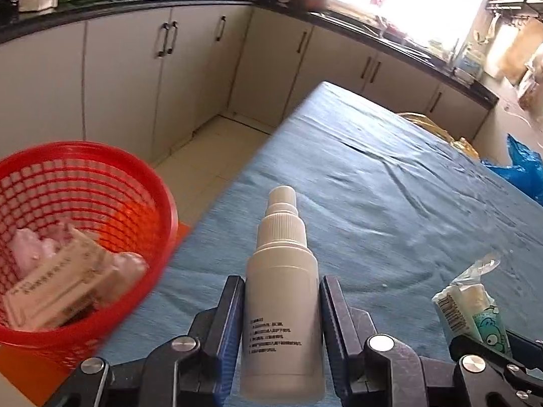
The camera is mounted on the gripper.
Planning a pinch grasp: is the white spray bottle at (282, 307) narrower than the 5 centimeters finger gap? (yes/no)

Yes.

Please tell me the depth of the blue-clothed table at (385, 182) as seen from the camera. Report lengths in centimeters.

38.0

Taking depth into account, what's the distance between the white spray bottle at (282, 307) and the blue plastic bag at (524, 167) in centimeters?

115.7

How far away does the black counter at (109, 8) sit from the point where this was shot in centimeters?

59.7

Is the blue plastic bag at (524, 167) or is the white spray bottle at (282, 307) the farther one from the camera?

blue plastic bag

